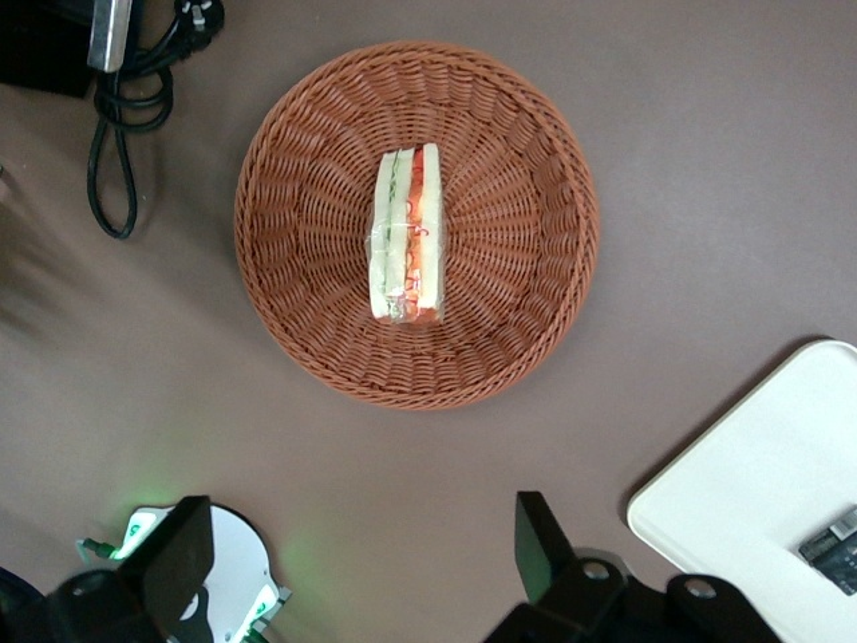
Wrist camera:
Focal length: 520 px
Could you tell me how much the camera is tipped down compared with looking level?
about 73 deg
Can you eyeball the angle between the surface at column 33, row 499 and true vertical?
about 90 deg
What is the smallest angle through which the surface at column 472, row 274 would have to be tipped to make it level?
about 8 deg
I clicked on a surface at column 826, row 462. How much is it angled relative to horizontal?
about 0 deg
